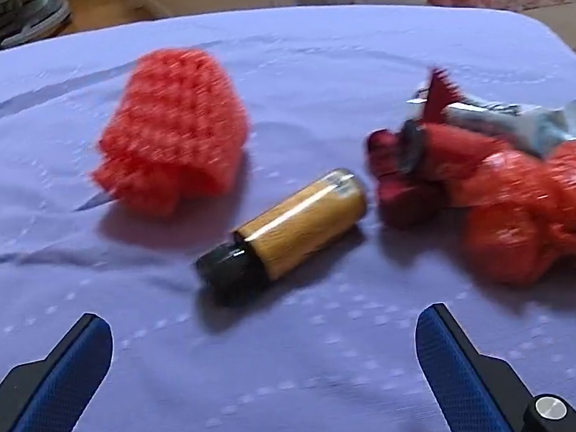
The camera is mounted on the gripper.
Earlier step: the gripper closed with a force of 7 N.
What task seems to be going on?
The gripper seems to be about to pick up the small bottle lying on the cloth.

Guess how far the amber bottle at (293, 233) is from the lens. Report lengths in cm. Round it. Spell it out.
Sixteen centimetres

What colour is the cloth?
The cloth is a light purple-blue.

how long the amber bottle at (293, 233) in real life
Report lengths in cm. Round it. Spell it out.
Seven centimetres

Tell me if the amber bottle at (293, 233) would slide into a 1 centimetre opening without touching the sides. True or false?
False

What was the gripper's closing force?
The gripper closed with a force of 7 N.

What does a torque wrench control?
How tightly a fastener is turned

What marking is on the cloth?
Pale dotted lines

